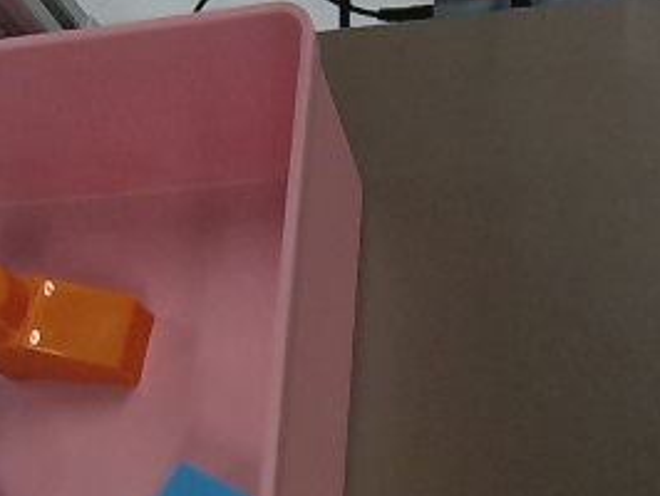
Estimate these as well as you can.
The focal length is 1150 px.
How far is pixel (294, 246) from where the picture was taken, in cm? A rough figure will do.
35 centimetres
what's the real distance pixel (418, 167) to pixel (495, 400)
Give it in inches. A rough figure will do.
4 inches
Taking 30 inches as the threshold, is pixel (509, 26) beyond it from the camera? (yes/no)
no
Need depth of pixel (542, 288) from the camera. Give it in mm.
433 millimetres
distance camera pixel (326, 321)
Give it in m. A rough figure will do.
0.40 metres
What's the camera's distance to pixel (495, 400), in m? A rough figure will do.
0.42 metres
